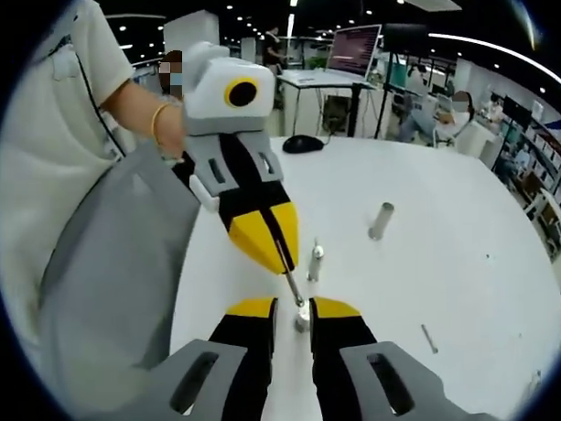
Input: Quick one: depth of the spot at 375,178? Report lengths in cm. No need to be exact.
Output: ~40 centimeters
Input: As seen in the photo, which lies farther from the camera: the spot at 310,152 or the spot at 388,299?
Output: the spot at 310,152
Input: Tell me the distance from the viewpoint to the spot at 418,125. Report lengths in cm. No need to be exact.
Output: ~156 centimeters
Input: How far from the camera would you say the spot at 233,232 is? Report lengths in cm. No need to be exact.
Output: ~13 centimeters
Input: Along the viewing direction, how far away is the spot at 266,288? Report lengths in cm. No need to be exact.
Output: ~24 centimeters
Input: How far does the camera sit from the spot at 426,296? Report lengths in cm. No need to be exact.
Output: ~20 centimeters
